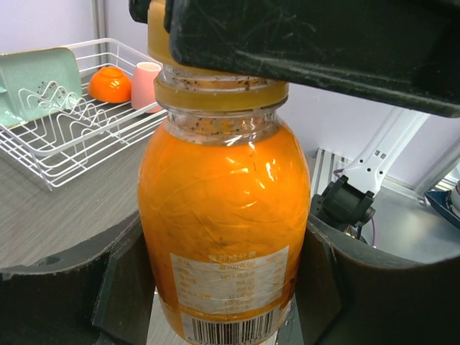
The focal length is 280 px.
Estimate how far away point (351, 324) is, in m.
0.069
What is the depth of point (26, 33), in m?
0.644
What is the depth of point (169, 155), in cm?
8.3
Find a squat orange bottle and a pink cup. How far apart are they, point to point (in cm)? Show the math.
Squat orange bottle: pixel (224, 181), depth ≈ 7.8 cm
Pink cup: pixel (146, 71), depth ≈ 65.9 cm
Difference in the image plane ≈ 31.2 cm
Depth difference = 65.9 − 7.8 = 58.1 cm
Distance = √(difference in the image plane² + depth difference²) = √(31.2² + 58.1²) = 65.9 cm
